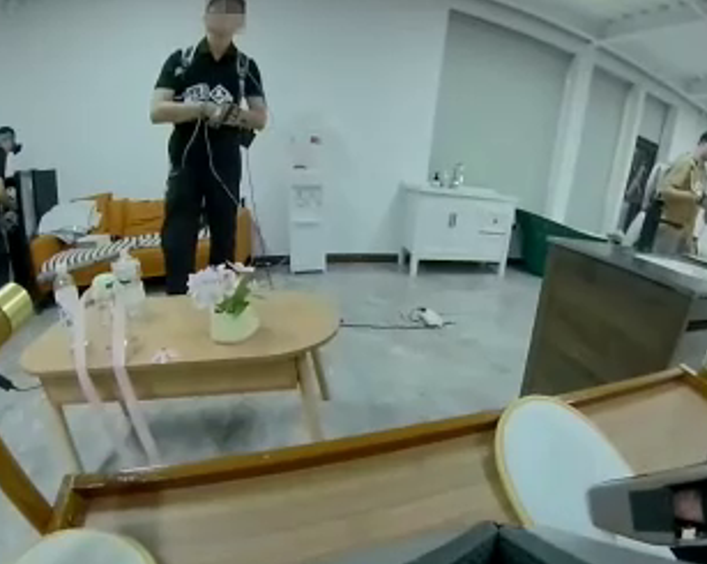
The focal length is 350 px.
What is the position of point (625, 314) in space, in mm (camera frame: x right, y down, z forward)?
(569, 47, 591)

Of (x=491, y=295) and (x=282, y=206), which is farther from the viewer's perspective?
(x=282, y=206)

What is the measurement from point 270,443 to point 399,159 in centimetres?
275.0

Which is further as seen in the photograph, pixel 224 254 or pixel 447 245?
pixel 447 245

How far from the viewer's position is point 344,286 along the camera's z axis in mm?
2793

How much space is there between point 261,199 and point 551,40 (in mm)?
3243

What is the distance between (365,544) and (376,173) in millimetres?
3304

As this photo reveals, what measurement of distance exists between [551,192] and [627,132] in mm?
1419

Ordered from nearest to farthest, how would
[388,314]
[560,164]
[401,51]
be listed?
[388,314] → [401,51] → [560,164]

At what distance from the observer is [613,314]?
623mm

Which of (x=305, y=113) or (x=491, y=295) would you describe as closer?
(x=491, y=295)

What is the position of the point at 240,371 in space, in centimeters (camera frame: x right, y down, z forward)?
(-29.2, 21.5, 90.6)

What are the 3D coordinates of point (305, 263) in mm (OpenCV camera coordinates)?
(-409, -158, 3150)

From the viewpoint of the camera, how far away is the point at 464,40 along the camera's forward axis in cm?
305.6

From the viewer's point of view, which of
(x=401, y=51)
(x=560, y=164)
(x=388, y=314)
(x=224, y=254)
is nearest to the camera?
(x=224, y=254)

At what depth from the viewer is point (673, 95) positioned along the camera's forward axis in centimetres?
320.3

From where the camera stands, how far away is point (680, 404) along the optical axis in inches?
9.85

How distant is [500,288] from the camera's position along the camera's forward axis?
2810mm

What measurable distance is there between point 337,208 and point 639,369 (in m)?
2.998

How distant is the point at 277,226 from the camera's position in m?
3.324

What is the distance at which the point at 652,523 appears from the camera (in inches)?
3.29

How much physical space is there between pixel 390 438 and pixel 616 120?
16.226 feet

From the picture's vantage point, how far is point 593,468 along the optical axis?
0.637 feet
